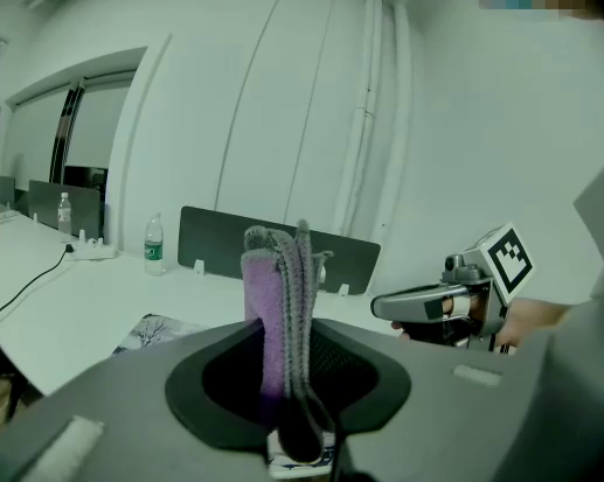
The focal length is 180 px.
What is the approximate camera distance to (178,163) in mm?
599

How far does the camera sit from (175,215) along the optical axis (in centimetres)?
64.3

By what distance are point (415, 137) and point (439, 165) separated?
19.4 centimetres

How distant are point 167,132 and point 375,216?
997 millimetres

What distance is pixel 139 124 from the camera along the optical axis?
1.660ft

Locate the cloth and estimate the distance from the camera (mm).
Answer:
(283, 279), 90 mm

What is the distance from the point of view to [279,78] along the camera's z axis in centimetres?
60.1

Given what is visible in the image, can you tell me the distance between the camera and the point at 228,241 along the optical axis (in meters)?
0.607

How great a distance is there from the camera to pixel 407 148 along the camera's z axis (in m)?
0.746

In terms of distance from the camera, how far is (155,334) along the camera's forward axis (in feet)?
0.971

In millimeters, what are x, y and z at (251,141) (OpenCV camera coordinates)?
(-202, -413, 649)

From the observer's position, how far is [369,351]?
6.3cm

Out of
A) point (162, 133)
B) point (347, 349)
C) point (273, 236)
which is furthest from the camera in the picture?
point (162, 133)

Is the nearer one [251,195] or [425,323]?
[425,323]

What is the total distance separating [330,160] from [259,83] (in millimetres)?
464

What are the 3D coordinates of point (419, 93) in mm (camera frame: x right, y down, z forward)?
(674, -800, 709)

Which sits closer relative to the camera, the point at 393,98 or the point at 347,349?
the point at 347,349

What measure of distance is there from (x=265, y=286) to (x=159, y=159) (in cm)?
84.5
